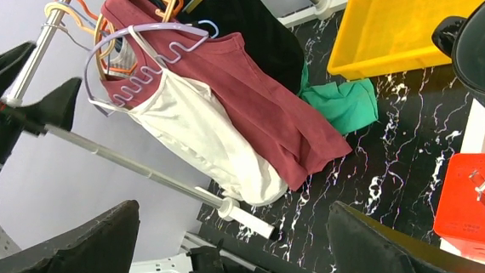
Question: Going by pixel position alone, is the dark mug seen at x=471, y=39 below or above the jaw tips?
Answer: In the camera image, the dark mug seen at x=471, y=39 is above the jaw tips.

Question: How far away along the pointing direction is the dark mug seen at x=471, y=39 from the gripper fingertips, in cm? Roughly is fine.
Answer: It's 12 cm.

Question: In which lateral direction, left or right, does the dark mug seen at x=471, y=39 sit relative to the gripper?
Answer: Looks like right.

